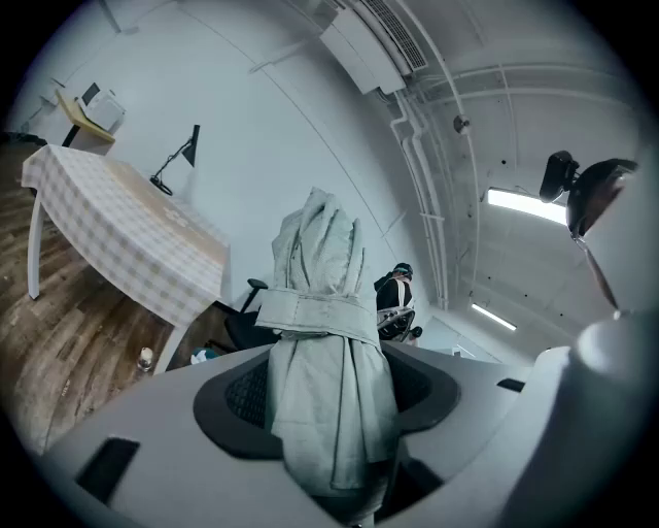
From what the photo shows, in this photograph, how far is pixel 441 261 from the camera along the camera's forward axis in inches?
104.33

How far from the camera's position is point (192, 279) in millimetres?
449

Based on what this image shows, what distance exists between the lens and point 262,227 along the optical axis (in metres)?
1.47

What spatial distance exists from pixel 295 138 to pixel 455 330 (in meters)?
5.80

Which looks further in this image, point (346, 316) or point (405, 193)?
point (405, 193)

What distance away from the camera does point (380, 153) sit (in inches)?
70.47

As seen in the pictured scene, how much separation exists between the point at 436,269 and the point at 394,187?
1985 millimetres

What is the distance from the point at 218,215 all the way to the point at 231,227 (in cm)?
16.4

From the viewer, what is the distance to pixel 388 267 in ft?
8.76

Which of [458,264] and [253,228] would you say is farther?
[458,264]

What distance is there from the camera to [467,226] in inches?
99.14

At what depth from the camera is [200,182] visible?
104.5 centimetres

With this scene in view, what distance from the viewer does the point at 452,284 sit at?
11.456 feet

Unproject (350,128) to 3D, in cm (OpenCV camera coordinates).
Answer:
(26.0, -164.0, 148.9)

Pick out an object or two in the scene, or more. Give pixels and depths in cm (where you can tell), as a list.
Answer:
- umbrella (324,340): 8.5 cm
- table (124,227)

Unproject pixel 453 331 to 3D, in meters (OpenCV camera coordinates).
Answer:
(3.784, 1.995, 3.763)

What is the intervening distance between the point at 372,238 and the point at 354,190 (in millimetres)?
756
